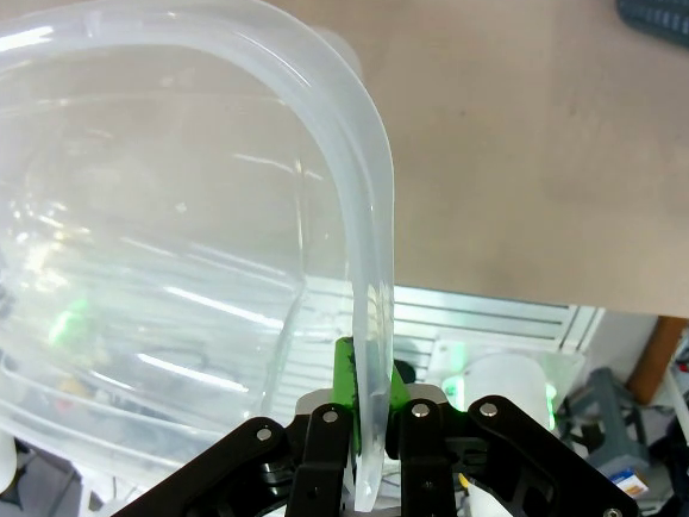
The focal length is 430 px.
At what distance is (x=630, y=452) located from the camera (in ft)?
4.07

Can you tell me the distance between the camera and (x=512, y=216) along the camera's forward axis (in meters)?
0.34

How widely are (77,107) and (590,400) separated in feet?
6.13

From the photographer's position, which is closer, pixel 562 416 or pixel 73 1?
pixel 73 1

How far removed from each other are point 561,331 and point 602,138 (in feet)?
1.19

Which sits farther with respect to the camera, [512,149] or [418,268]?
[418,268]

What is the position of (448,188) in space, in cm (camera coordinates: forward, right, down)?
(33.5, 8.2, -5.5)

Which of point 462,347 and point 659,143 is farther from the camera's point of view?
point 462,347

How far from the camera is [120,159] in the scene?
12.78 inches

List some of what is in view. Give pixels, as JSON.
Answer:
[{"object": "tub wall", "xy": [151, 245]}]

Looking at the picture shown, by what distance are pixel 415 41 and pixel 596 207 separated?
20.0 centimetres

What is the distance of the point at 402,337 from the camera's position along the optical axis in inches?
24.50

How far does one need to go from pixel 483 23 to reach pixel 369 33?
0.08 metres

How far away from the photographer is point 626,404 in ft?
4.85

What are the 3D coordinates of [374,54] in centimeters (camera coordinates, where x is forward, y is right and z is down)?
(28.7, 2.1, -14.6)

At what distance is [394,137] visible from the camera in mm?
319

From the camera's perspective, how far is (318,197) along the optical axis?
0.33 metres

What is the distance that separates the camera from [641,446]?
1.30 meters
